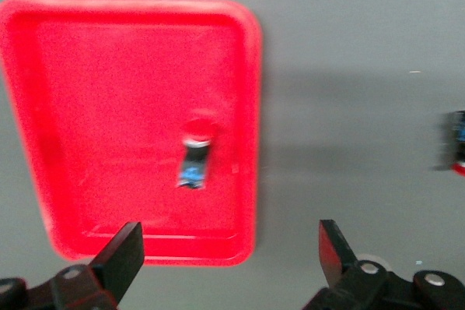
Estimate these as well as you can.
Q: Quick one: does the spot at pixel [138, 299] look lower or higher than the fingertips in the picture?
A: lower
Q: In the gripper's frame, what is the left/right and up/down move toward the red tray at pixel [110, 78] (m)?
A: left 0.152, up 0.101
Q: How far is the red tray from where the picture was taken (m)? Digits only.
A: 0.343
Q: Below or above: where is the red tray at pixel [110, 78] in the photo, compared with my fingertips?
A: above
